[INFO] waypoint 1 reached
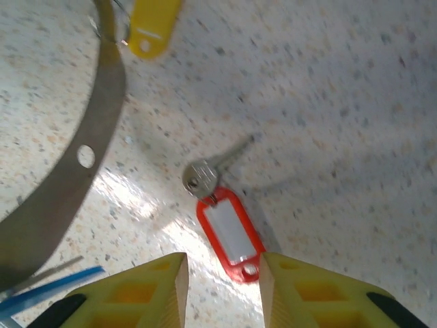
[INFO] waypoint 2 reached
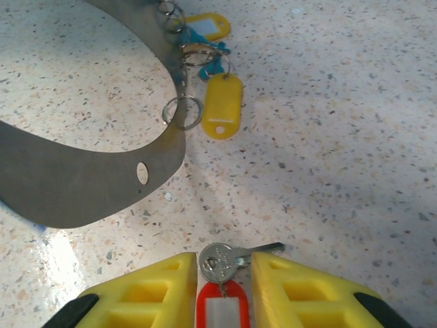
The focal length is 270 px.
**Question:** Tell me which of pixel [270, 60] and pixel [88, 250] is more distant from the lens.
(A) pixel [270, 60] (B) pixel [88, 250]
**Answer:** A

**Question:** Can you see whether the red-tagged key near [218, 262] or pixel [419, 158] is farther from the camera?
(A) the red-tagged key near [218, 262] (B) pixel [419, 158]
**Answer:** B

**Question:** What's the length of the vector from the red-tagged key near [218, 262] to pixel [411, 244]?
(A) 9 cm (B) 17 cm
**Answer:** A

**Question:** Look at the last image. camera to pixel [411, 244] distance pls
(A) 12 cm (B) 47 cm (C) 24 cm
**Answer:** A

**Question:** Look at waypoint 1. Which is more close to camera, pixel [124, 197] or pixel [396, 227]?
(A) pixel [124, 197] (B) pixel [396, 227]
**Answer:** B

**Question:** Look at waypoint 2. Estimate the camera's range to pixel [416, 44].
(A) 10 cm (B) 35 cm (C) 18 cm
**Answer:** C

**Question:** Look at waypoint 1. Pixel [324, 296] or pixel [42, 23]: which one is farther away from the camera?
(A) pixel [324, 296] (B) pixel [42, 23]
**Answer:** B

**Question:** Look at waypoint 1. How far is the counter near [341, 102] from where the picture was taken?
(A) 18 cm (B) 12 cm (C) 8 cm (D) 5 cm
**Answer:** B

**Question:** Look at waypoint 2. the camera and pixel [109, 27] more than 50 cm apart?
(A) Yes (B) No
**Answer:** B

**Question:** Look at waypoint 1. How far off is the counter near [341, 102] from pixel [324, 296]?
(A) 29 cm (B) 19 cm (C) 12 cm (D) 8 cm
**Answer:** D

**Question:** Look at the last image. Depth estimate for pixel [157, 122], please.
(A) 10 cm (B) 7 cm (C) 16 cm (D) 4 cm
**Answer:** C

